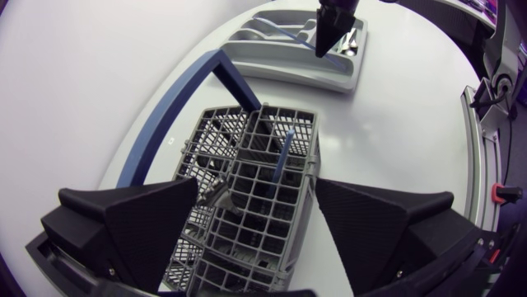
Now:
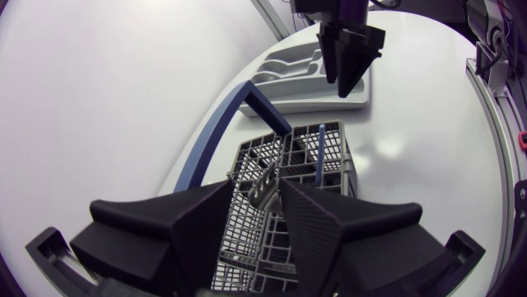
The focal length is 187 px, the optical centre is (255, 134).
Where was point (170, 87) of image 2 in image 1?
[147, 31]
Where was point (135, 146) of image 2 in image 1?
[102, 93]
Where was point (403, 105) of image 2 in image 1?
[388, 103]
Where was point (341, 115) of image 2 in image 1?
[321, 94]
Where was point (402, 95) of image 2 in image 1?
[390, 92]
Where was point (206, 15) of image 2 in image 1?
out of view
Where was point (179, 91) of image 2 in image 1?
[155, 36]
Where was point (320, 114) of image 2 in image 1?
[300, 88]
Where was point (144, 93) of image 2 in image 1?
[118, 37]
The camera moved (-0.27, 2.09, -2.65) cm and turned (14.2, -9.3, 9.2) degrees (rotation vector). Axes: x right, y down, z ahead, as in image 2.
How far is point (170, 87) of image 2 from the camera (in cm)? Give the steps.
Match in image 1: (147, 31)
Lens distortion: too large to triangulate
Estimated depth ≈ 66.2 cm
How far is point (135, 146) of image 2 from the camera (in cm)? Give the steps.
Match in image 1: (102, 93)
Lens distortion: too large to triangulate
Estimated depth ≈ 55.2 cm
